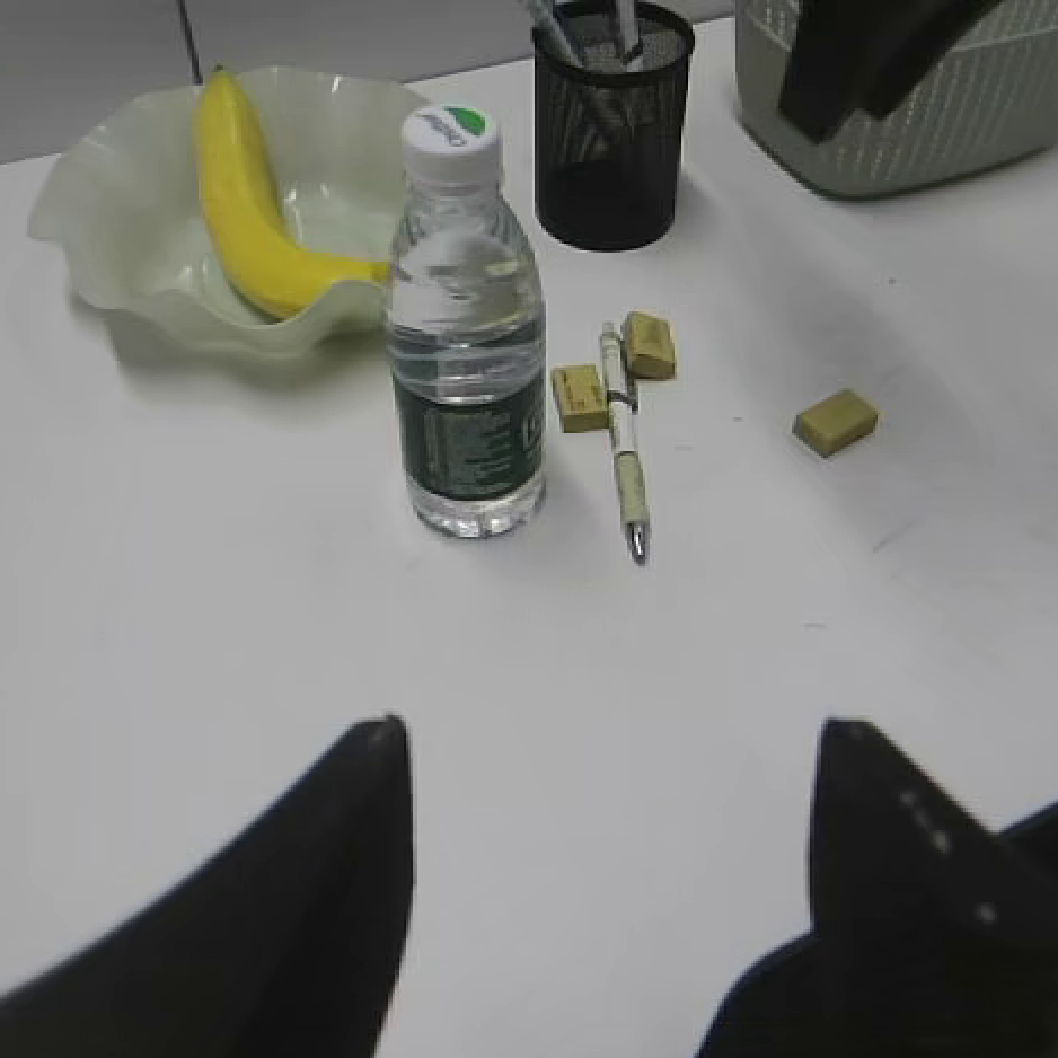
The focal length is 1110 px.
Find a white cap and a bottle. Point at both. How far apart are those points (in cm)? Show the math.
White cap: at (452, 140), depth ≈ 34.2 cm
Bottle: at (465, 303), depth ≈ 36.9 cm
Offset in the image plane ≈ 4.5 cm
Depth offset = 36.9 − 34.2 = 2.7 cm
Straight-line distance = √(offset in the image plane² + depth offset²) = √(4.5² + 2.7²) = 5.2 cm
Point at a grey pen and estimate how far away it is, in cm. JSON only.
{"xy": [612, 350], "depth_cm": 52.7}
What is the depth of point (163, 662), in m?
0.409
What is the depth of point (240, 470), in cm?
47.5
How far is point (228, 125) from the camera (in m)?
0.564
